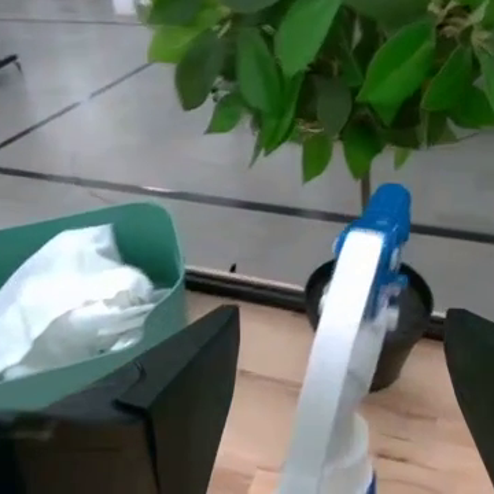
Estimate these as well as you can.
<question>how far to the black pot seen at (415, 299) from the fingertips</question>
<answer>33.5 cm.</answer>
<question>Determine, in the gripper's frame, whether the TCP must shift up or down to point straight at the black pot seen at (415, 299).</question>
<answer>Down.</answer>
